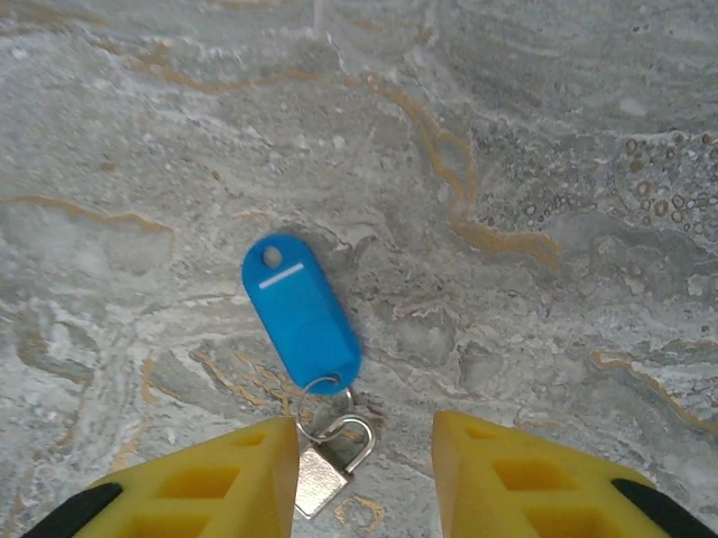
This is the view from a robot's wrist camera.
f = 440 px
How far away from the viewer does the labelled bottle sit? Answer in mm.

not in view

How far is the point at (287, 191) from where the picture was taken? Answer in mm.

126

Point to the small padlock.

(327, 469)

